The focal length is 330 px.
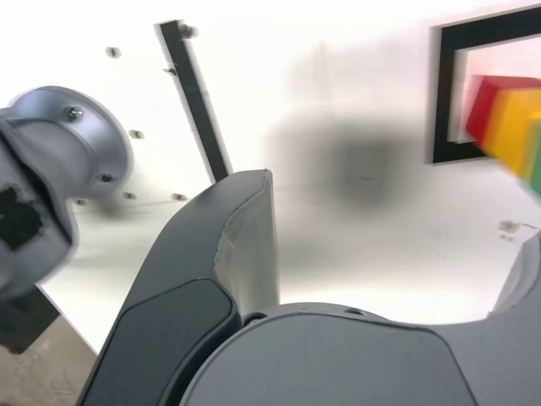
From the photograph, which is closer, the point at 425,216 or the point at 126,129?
the point at 126,129

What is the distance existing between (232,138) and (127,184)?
120 millimetres

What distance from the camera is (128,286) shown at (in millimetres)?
413

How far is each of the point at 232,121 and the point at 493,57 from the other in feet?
0.642

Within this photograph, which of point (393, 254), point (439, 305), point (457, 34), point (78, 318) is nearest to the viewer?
point (457, 34)

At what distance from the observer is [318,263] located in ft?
1.174

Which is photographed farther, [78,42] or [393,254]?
[393,254]

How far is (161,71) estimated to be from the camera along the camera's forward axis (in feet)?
0.841

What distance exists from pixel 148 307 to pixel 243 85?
218 millimetres

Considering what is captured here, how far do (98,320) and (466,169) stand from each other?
490 mm

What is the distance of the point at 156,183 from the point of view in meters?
0.318

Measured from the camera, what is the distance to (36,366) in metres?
1.877

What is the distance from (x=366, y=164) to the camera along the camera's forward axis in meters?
0.286

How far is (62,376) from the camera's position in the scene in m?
1.908

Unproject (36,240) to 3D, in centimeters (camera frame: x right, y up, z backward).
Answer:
(-16.3, -2.6, -23.0)

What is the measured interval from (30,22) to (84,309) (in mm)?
356

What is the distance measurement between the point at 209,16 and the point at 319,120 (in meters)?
0.111

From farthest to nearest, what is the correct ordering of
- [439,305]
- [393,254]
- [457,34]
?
1. [439,305]
2. [393,254]
3. [457,34]

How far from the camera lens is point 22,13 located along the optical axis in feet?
0.795

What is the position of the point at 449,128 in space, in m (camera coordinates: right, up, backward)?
(0.144, 0.060, -0.260)

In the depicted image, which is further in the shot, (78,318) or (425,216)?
(78,318)

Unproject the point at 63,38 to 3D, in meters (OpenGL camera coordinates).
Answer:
(-0.156, 0.126, -0.249)

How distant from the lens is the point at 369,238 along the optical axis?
1.091ft
